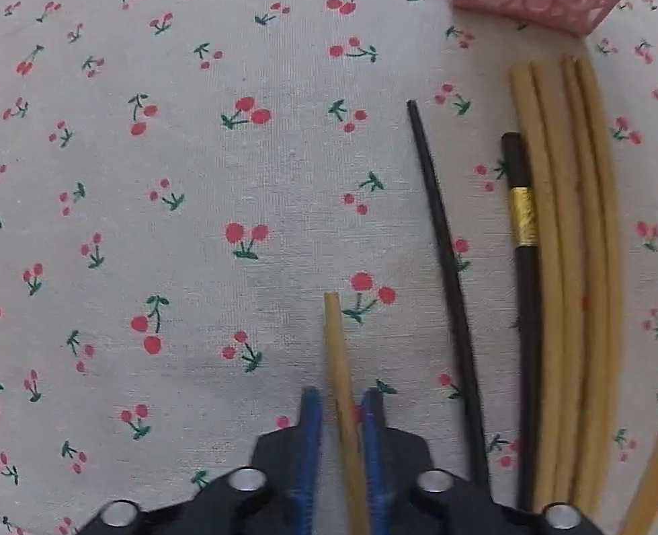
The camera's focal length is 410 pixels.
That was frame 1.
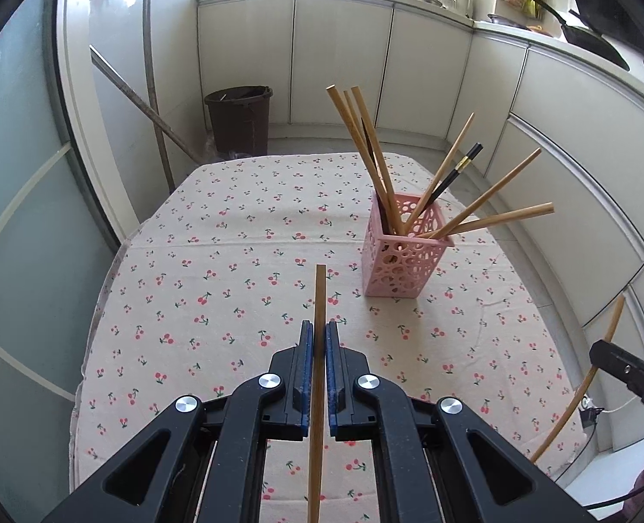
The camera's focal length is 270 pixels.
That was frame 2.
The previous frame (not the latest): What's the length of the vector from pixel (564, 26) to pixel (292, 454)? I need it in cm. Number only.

19.2

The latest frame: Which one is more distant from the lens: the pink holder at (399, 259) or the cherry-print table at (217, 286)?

cherry-print table

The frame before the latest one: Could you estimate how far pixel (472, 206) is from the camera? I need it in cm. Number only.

13.1

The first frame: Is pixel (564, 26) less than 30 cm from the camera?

Yes.

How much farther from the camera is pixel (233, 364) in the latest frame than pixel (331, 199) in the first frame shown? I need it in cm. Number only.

10.9

